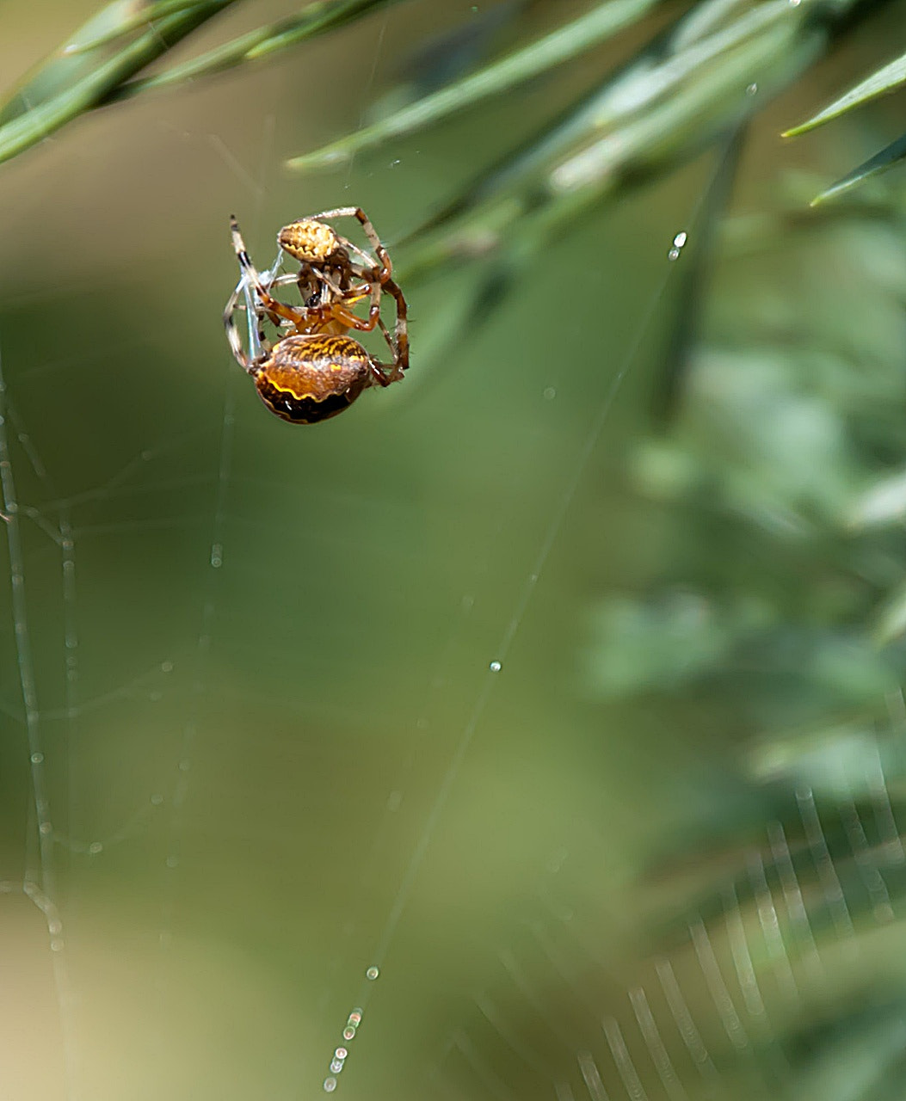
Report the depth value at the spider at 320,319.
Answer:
11.7 centimetres
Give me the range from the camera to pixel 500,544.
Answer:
17.3 centimetres
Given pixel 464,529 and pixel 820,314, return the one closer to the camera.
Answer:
pixel 820,314
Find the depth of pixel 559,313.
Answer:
15.7 centimetres
